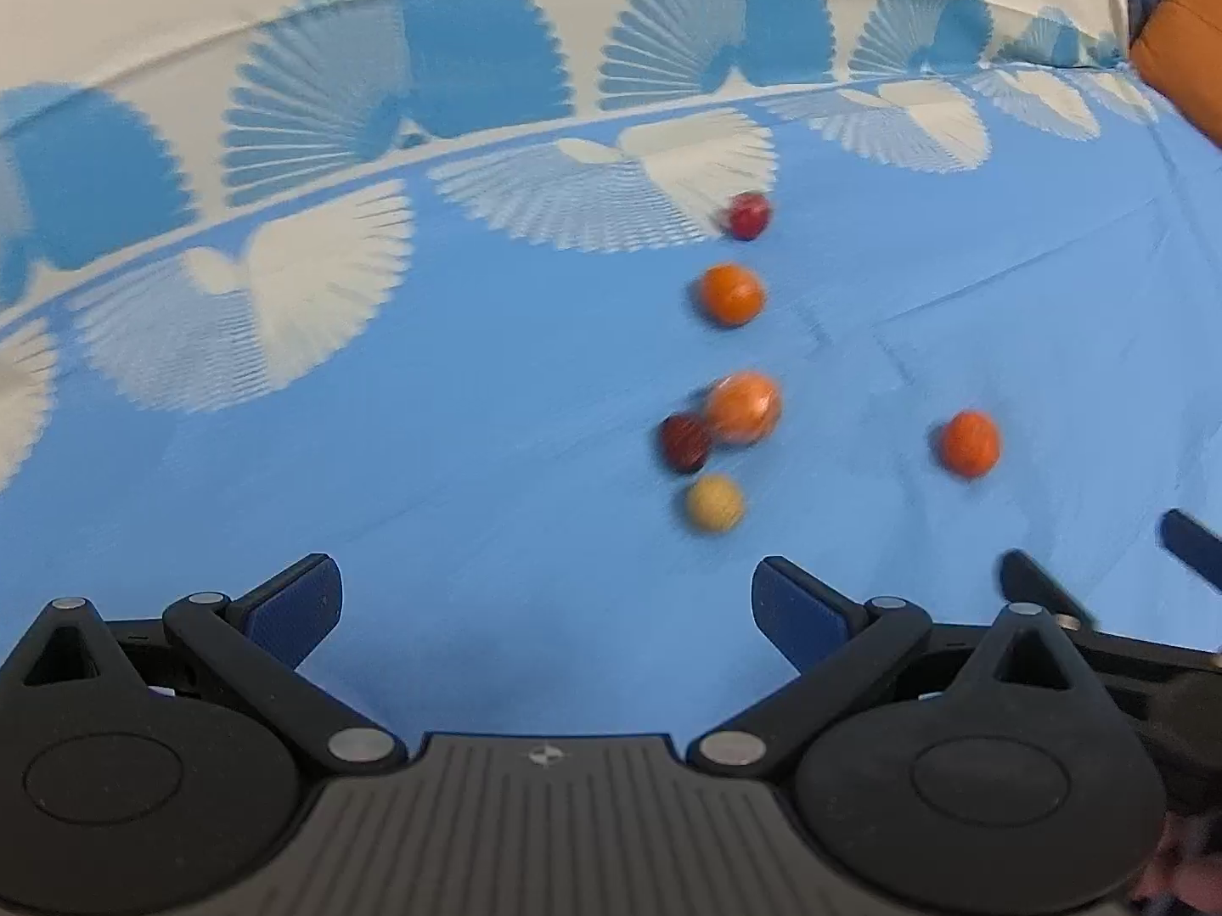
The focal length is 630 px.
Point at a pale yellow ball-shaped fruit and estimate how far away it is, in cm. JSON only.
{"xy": [714, 504], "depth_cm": 28.5}
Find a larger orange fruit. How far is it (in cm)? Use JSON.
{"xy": [744, 407], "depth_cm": 30.1}
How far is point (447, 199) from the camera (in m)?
0.439
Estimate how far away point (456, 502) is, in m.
0.313
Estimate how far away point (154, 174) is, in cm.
36.3
